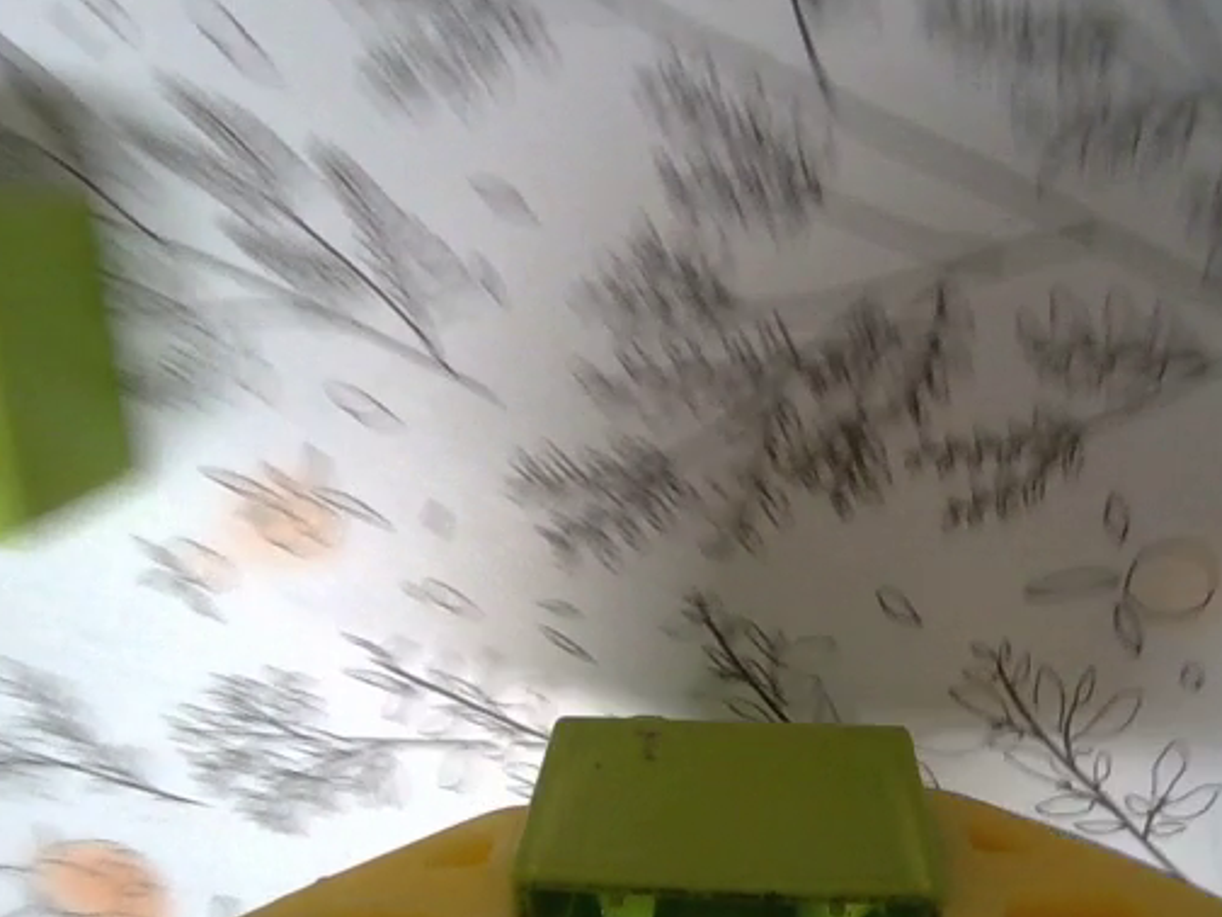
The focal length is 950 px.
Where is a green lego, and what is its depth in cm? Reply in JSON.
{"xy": [731, 884], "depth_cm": 6.9}
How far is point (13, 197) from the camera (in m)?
0.092
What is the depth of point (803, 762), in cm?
8.4
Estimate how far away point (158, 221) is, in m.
0.096
